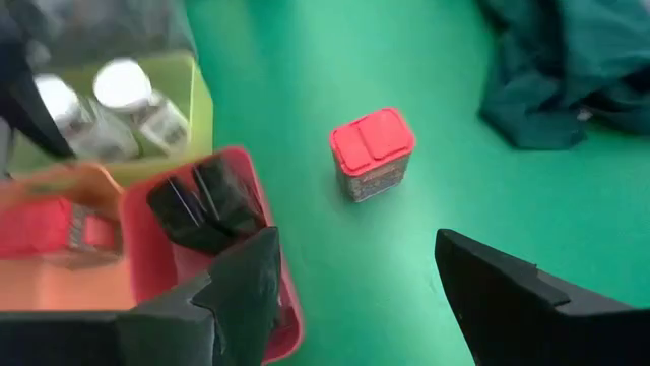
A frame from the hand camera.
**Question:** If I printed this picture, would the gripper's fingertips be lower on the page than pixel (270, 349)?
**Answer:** No.

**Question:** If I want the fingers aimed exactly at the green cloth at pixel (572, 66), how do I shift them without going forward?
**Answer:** 0.224 m right / 0.053 m up.

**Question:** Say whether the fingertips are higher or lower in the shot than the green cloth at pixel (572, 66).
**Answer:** Lower.

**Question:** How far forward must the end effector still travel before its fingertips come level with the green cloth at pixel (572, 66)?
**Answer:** 0.240 m.

